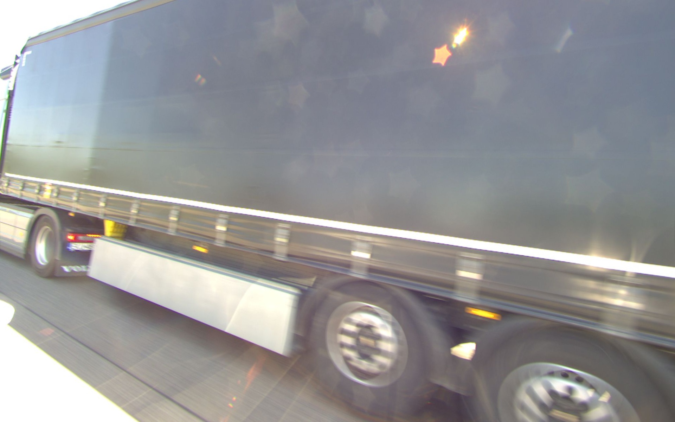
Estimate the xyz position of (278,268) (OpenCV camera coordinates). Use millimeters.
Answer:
(-638, 493, 3675)

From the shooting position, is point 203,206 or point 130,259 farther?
point 130,259

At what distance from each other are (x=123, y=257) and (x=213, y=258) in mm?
1664

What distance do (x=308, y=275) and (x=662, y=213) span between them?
2650mm

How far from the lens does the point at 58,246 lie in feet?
17.5

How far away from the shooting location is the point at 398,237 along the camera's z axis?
2401 mm

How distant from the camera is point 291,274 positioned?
11.8ft

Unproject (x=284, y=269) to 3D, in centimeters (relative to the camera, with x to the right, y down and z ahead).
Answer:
(-57, 49, 363)

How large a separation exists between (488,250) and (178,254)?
13.1 ft

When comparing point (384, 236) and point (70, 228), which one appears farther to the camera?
point (70, 228)

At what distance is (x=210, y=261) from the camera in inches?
170

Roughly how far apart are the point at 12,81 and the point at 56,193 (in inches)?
139

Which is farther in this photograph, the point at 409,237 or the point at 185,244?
the point at 185,244

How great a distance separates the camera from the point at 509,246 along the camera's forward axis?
2063mm

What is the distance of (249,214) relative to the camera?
3.25 metres

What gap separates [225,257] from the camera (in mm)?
4174

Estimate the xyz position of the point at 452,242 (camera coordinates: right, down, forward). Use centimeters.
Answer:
(73, 14, 222)

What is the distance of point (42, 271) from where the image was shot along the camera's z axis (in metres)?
6.00

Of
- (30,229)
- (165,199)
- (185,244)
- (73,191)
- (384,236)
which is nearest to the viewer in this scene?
(384,236)

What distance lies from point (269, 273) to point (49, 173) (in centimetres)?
449

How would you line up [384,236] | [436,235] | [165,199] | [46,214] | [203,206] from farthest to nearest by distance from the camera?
[46,214], [165,199], [203,206], [384,236], [436,235]

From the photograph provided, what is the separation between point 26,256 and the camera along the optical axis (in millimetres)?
5739

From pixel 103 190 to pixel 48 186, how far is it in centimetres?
158
